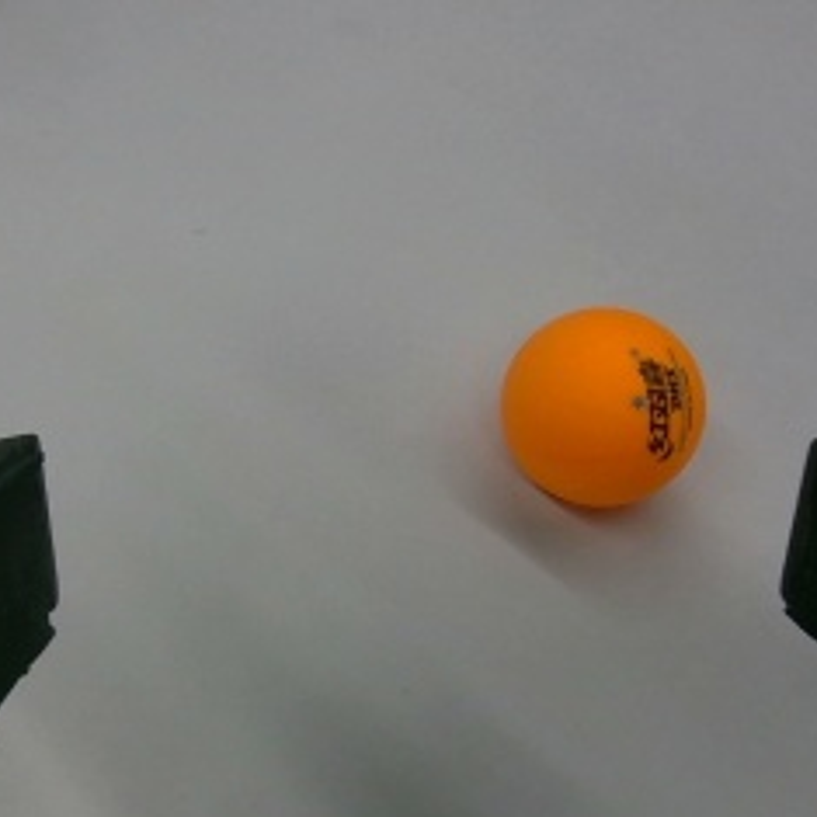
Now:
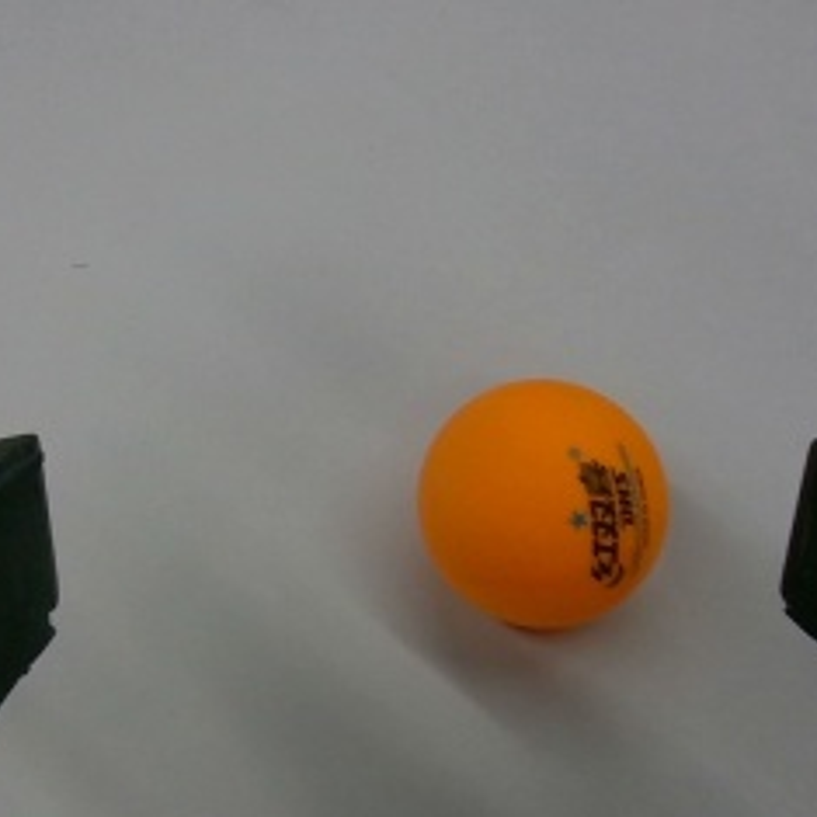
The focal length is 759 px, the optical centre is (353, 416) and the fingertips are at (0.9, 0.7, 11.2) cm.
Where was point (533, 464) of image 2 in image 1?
[598, 364]
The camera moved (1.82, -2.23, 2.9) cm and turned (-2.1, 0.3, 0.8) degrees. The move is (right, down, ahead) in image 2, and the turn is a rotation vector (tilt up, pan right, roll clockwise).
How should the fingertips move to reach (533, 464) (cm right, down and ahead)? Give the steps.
Same point in image 1: (598, 364)
Lens distortion: small
Without the rotation = (598, 364) rotated by (2.1, -0.3, -0.8) degrees = (593, 333)
Disparity in y = 333 - 464 = -131 px
Pixels from centre = 333 - 416 = -83 px
Depth = (focal length × move down - pixels from centre × move ahead) / disparity = (759 × (-2.23) - (-83) × 2.9) / (-131) = (-1692.57 - (-240.7)) / (-131) = -1451.87 / (-131) = 11.1 cm
Right of the camera = (x - centre x) × depth / focal length = (533 - 353) × 11.1 / 759 = 2.6 cm
Down from the camera = (y - centre y) × depth / focal length = (464 - 416) × 11.1 / 759 = 0.7 cm
From the fingertips = (right, down, depth) - fingertips = (2.6, 0.7, 11.1) - (0.9, 0.7, 11.2) = (1.7, 0.0, -0.1) cm
Between the fingers? yes
